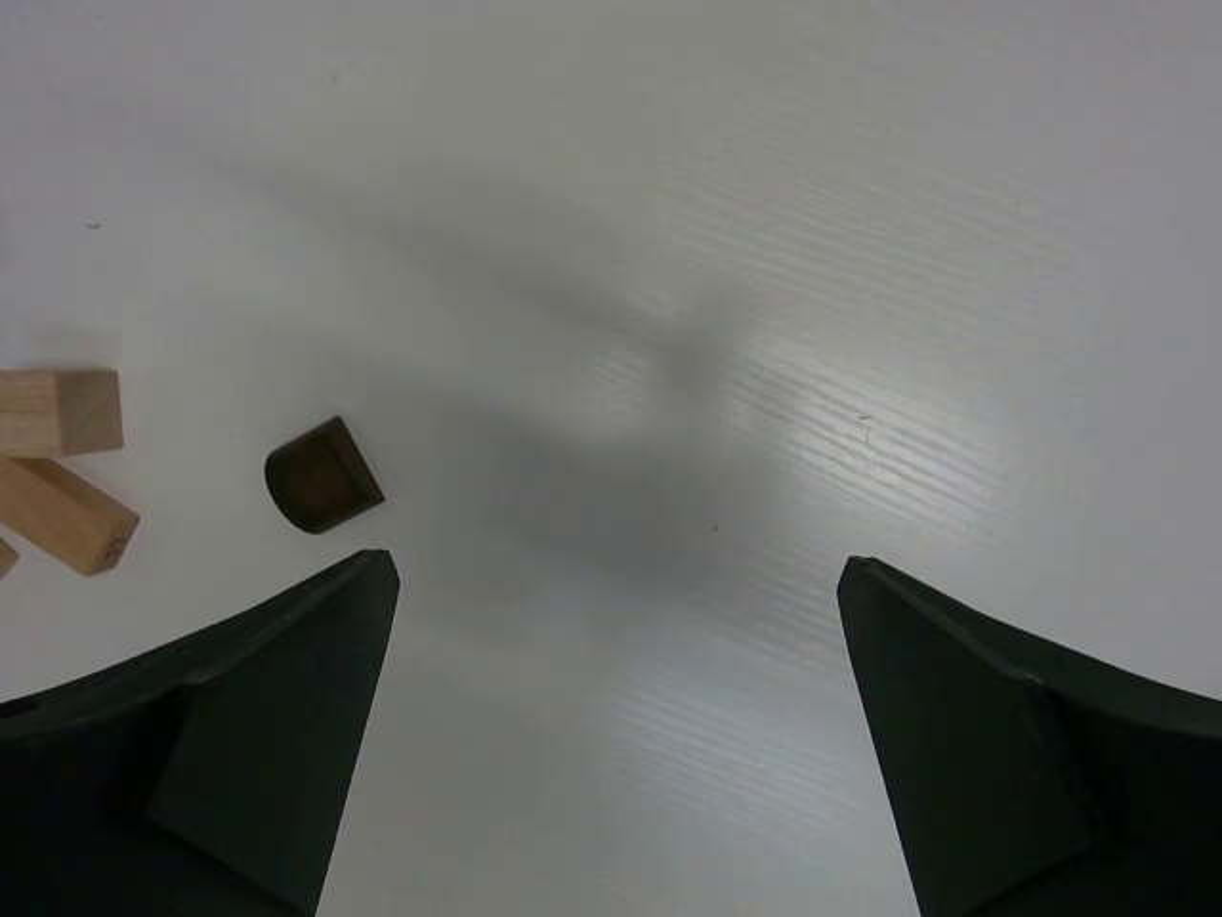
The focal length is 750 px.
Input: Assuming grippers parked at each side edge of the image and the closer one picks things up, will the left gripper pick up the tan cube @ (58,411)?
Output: Yes
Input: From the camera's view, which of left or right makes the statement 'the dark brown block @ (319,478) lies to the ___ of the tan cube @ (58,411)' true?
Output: Right
